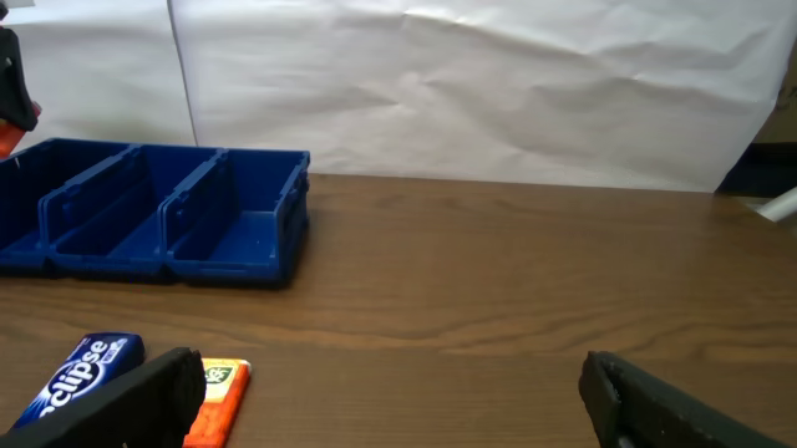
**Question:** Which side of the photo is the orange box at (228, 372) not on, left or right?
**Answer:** Right

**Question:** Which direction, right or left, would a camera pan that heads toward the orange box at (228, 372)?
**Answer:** Left

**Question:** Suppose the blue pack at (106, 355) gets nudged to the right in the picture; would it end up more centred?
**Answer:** Yes

